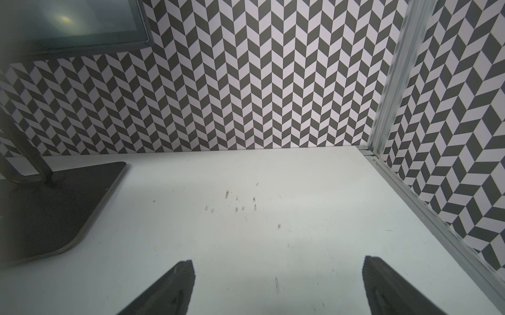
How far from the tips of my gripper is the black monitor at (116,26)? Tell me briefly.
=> The black monitor at (116,26) is located 232 millimetres from the end effector's fingertips.
